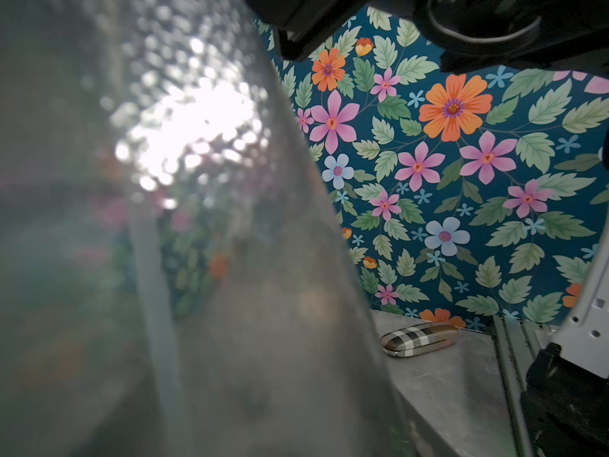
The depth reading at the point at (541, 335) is 56.7 cm.
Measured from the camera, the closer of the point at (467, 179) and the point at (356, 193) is the point at (467, 179).
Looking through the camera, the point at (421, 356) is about 53.7 cm away.
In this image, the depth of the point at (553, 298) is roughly 58.1 cm.
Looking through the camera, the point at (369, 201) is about 67.1 cm away.
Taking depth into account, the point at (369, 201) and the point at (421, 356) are 33.6 cm apart.
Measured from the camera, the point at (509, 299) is 61.3 cm away.
